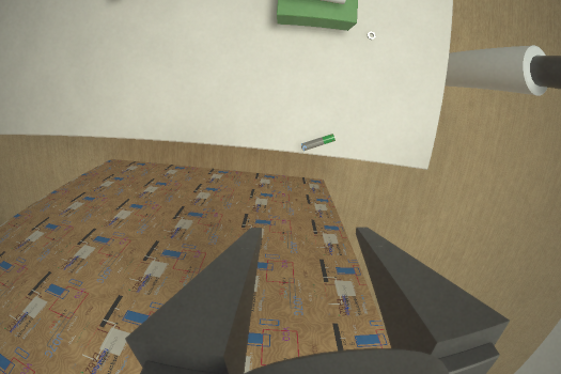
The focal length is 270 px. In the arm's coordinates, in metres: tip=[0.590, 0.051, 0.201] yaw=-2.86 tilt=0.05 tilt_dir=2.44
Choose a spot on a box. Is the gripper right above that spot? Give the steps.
Box: at (314, 8)
Spot straight below the gripper: (293, 142)
Error right in the image ≈ 0.021 m
Error up in the image ≈ 0.165 m
Image right, in the arm's axes = (cos(yaw), sin(yaw)) = (cos(-2.86), sin(-2.86)) = (-0.961, -0.278)
Image up, in the arm's axes = (-sin(yaw), cos(yaw)) = (0.278, -0.961)
Move = error right × image right + error up × image up = 0.021 × (-0.961, -0.278) + 0.165 × (0.278, -0.961) = (0.026, -0.164) m
Goal = tip + move = (0.590, 0.051) + (0.026, -0.164) = (0.616, -0.113) m
Length of the move = √(0.026² + (-0.164)²) = 0.166 m
Lined up (within 0.02 m)? 0.166 ≥ 0.02, so no
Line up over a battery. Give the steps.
Battery: at (317, 142)
Spot straight below the gripper: (293, 142)
Error right in the image ≈ 0.031 m
Error up in the image ≈ 0.003 m
Image right, in the arm's axes = (cos(yaw), sin(yaw)) = (cos(-2.86), sin(-2.86)) = (-0.961, -0.278)
Image up, in the arm's axes = (-sin(yaw), cos(yaw)) = (0.278, -0.961)
Move = error right × image right + error up × image up = 0.031 × (-0.961, -0.278) + 0.003 × (0.278, -0.961) = (-0.029, -0.012) m
Goal = tip + move = (0.590, 0.051) + (-0.029, -0.012) = (0.561, 0.039) m
Length of the move = √((-0.029)² + (-0.012)²) = 0.031 m
Lined up before the move (within 0.02 m)? 0.031 ≥ 0.02, so no
